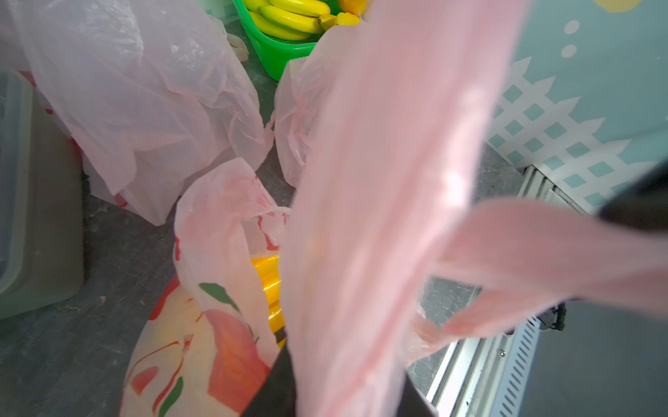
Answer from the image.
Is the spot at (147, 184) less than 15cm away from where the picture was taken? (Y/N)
N.
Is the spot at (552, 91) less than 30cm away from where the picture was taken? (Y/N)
N.
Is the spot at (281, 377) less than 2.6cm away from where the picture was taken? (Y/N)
N.
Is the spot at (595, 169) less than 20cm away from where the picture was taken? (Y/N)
N.
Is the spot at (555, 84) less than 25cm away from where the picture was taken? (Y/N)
N.
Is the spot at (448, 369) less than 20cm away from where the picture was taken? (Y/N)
N.
